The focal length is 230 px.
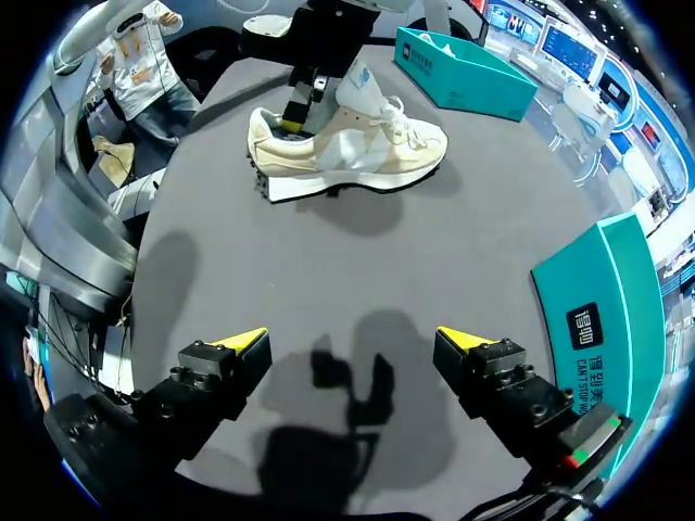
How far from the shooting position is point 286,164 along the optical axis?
25.5 cm

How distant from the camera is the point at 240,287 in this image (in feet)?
0.827

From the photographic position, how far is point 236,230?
0.935 feet

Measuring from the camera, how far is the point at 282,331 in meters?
0.232

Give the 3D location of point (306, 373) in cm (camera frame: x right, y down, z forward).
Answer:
(-4.7, 13.0, 21.3)

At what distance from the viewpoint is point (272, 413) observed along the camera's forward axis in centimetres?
19.0

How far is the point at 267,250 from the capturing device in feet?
0.898

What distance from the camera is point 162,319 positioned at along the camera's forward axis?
22.4 cm

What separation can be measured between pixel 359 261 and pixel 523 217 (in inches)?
11.52

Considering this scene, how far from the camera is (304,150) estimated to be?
0.242m

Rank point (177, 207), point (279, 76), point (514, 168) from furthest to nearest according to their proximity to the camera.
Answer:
point (279, 76) > point (514, 168) > point (177, 207)

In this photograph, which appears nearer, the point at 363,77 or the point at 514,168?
the point at 363,77

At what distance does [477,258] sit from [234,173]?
1.288 ft

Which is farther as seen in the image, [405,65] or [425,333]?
[405,65]

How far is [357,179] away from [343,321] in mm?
183

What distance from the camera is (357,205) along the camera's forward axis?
305 mm

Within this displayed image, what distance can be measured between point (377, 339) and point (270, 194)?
0.227 m

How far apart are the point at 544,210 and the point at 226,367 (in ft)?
1.630

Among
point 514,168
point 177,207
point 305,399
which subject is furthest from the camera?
point 514,168

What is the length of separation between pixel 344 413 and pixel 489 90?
67.4 centimetres

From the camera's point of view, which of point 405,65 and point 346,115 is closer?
point 346,115

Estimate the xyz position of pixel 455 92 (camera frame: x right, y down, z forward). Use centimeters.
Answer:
(23.7, -36.0, 39.8)

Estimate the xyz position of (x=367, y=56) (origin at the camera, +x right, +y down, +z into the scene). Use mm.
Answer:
(55, -686, 605)
